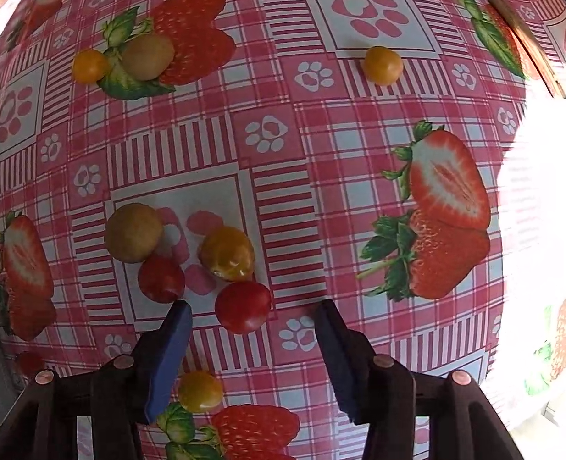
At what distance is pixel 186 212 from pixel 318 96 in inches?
3.29

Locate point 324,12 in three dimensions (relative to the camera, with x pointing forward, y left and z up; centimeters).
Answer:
(12.5, -2.8, 12.4)

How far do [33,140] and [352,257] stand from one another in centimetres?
20.2

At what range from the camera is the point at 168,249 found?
123mm

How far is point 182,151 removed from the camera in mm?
124

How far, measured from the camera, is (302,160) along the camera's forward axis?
124 millimetres

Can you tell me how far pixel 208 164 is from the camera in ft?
0.407

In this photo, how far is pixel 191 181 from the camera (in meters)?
0.124

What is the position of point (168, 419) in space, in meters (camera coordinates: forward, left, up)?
(0.123, 0.061, -0.107)

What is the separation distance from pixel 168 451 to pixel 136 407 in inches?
4.43

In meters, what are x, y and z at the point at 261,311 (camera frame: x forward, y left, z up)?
(0.110, 0.008, -0.033)

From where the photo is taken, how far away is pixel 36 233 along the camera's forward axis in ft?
0.396

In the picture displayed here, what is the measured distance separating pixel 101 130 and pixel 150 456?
201 mm

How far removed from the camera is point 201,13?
124 mm

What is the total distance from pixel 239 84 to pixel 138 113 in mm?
54

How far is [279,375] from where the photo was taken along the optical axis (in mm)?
125

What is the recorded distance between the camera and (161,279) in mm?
108

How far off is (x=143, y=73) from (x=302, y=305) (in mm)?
135
